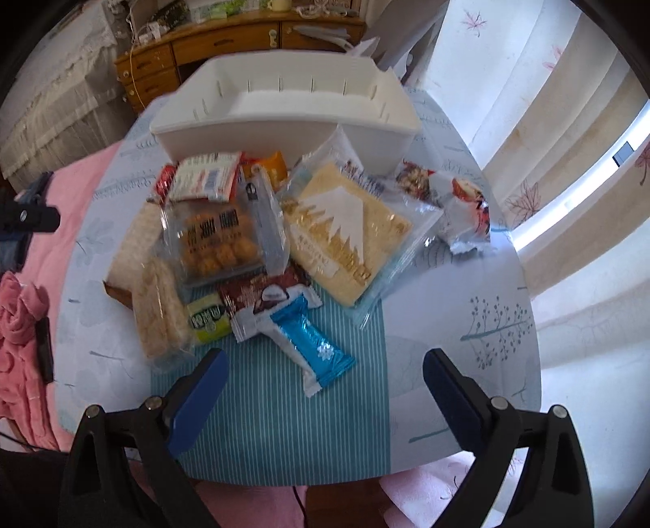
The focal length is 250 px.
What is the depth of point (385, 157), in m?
0.261
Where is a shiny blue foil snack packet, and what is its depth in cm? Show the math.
Position in the image: (321, 360)
Edge pixels: (282, 308), (333, 381)
Size in pixels = sqrt((333 - 282)**2 + (381 - 308)**2) = 89 px
Actual size ~ 7.5 cm
Distance = focal length * actual size / size in pixels = 250 * 7.5 / 89 = 21.1 cm
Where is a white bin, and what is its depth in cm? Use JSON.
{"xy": [263, 103], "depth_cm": 34.3}
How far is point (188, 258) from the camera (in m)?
0.199
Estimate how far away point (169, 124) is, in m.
0.227
